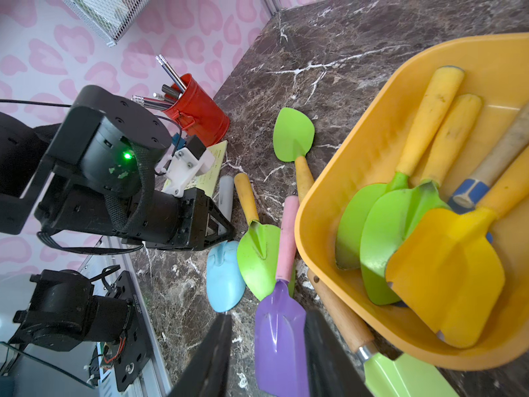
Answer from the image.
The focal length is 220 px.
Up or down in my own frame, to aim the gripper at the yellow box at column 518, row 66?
up
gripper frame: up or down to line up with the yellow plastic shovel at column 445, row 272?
down
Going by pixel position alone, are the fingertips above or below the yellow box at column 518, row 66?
below
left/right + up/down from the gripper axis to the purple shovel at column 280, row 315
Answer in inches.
right: 0.6 inches, down: 4.5 inches
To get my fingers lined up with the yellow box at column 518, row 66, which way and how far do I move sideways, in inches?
right: 8.5 inches
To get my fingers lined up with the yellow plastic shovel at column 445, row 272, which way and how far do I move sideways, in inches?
right: 5.5 inches
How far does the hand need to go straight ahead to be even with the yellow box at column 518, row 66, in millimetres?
155 millimetres
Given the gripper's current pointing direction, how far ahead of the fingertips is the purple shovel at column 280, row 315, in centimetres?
9.3 centimetres
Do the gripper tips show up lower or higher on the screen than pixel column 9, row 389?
higher
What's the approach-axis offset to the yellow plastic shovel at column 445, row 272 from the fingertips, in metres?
0.069 metres
